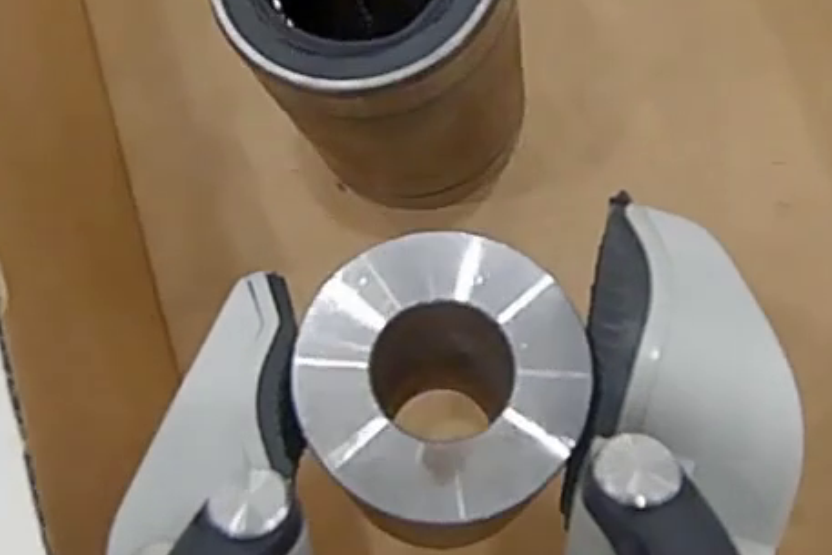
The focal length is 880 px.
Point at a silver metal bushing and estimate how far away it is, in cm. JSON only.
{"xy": [348, 348], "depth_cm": 10.9}
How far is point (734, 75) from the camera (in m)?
0.198
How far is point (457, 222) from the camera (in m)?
0.201
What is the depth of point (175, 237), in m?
0.207
